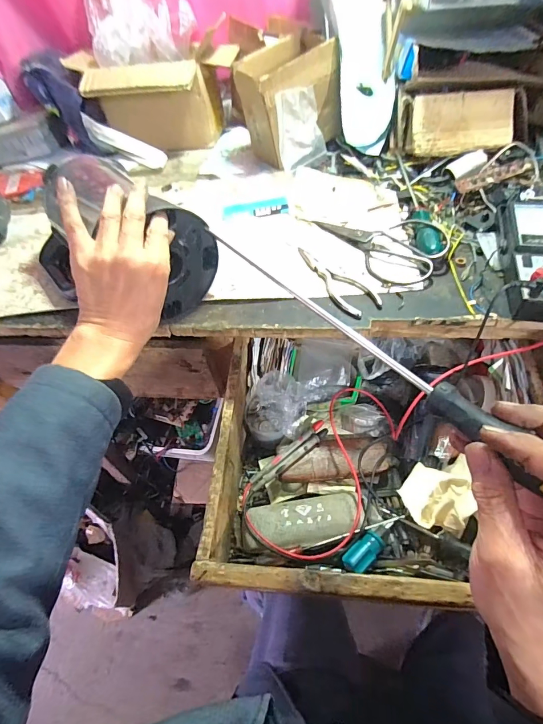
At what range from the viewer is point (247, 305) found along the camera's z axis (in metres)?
0.485

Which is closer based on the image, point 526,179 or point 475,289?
point 475,289

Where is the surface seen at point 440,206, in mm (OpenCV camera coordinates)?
(244, -225, 554)

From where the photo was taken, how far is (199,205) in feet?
2.150

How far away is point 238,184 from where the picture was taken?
0.676 meters

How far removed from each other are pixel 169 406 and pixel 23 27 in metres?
0.828

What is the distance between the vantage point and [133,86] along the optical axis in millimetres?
651

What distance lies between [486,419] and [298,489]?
12.84 inches

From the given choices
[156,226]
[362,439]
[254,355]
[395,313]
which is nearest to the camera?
[156,226]

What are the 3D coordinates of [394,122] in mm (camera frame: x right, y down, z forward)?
(206, -402, 641)

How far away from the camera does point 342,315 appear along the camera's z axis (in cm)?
45.6

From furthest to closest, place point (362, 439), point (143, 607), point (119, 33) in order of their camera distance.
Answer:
point (143, 607), point (119, 33), point (362, 439)

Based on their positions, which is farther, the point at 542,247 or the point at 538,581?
the point at 542,247

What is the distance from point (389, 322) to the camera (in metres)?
0.445

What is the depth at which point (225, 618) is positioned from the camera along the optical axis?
3.180ft

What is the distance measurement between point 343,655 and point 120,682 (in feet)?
2.224

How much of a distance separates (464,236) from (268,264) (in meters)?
0.266

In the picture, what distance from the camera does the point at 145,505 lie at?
1.121 metres

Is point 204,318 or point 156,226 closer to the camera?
point 156,226

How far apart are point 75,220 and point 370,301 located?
1.056 feet

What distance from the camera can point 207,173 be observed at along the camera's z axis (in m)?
0.703

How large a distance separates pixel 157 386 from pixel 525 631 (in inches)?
21.28

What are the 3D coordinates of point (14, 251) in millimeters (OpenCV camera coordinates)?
(-423, -182, 630)
